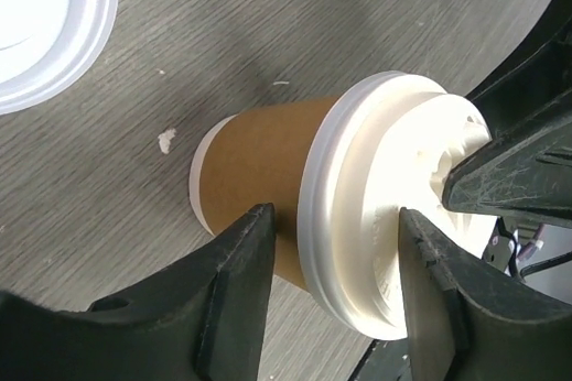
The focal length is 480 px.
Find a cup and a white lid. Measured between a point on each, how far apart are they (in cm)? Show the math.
Cup: pixel (346, 156), depth ~ 13.8 cm
White lid: pixel (401, 129), depth ~ 14.2 cm
Gap across the image ~ 1.8 cm
Depth gap = 14.2 - 13.8 = 0.4 cm
Distance = sqrt(gap across the image**2 + depth gap**2) = sqrt(1.8**2 + 0.4**2) = 1.8 cm
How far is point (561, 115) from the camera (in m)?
0.159
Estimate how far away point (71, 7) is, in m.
0.153
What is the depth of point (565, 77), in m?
0.197
